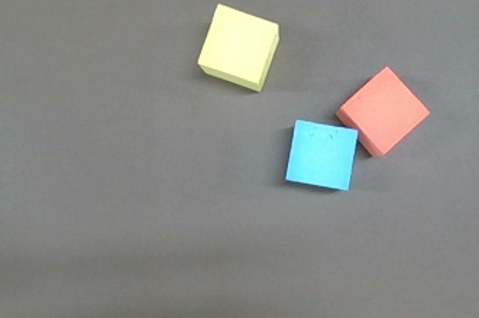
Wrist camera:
### As a shutter curtain closes across the frame starting from the left, which is hidden last, the yellow cube near (240, 41) or the light blue block near (321, 156)?
the light blue block

### If rows were numbered upward starting from the bottom edge, which of the light blue block near (321, 156) or the yellow cube near (240, 41) would be in a higher-numbered row?
the yellow cube

### With col = int(2 * x / width), which index would the light blue block near (321, 156) get, column 0 or column 1?
column 1

